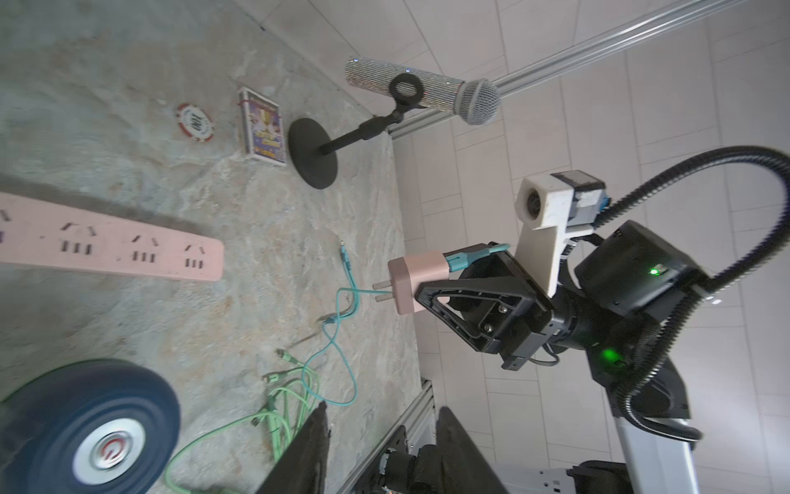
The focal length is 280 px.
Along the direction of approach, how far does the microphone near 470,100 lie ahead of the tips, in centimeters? Approximately 32.8 cm
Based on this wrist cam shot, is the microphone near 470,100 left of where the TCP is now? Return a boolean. False
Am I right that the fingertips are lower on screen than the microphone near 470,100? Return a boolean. True
